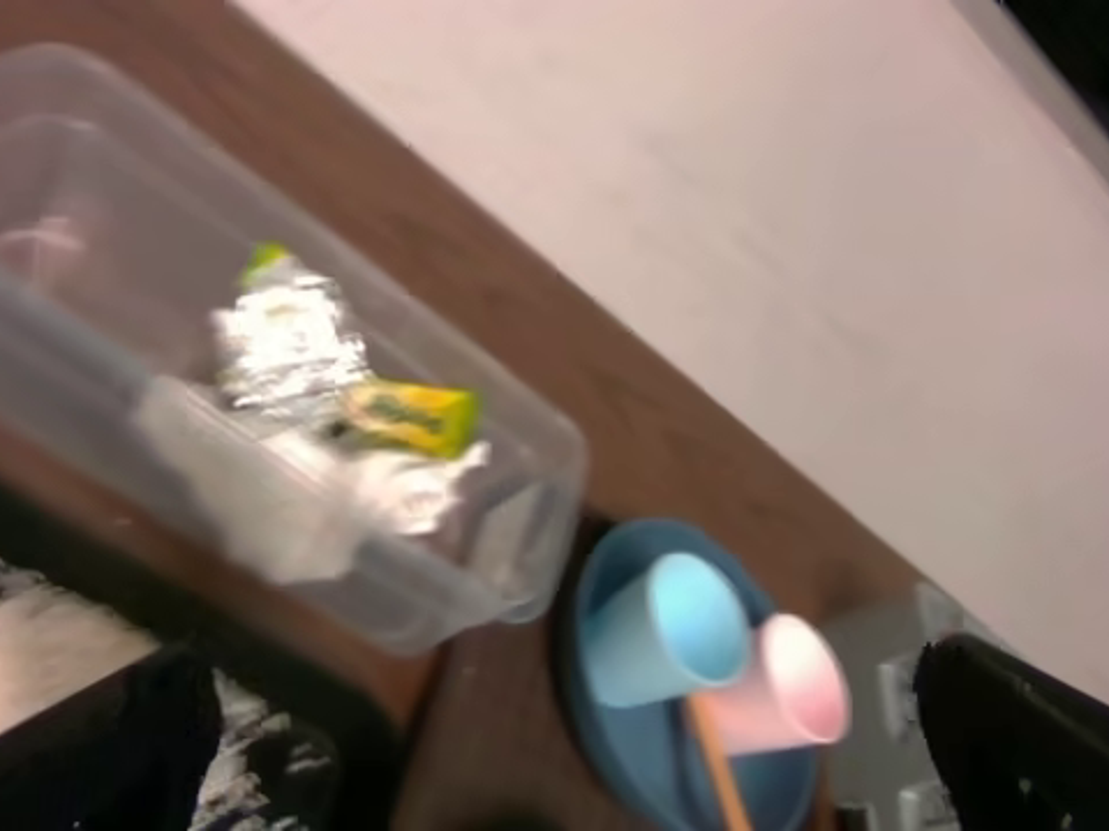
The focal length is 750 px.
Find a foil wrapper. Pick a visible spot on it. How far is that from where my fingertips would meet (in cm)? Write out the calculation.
Where the fingertips would meet: at (555, 683), depth ≈ 9.5 cm
Foil wrapper: at (292, 345), depth ≈ 38.0 cm
Forward = object depth - fingertip depth = 38.0 - 9.5 = 28.5 cm
Right of the fingertips ≈ -13.6 cm
Down from the fingertips ≈ -7.1 cm
Distance = √(forward² + right² + down²) = √(28.5² + (-13.6)² + (-7.1)²) = 32.4 cm
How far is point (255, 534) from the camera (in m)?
0.333
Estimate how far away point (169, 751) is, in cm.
8.9
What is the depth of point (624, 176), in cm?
61.4
